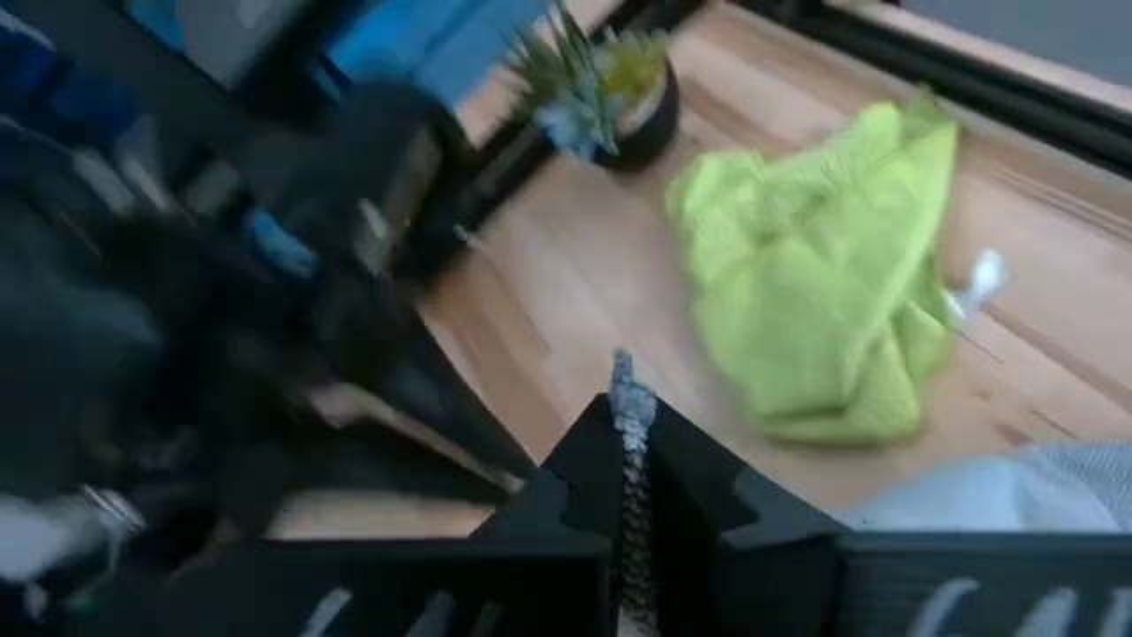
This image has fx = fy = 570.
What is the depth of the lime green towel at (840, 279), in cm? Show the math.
Physical span ≈ 18.4 cm
Endpoints: (808, 150), (881, 441)
Span in the image = √((881 − 808)² + (441 − 150)²) = 300 px
Distance from the camera = focal length × physical span ÷ span in the image = 570 × 18.4 ÷ 300 = 35.0 cm
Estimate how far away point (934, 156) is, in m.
0.338
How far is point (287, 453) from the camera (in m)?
0.175
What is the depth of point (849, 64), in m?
0.414
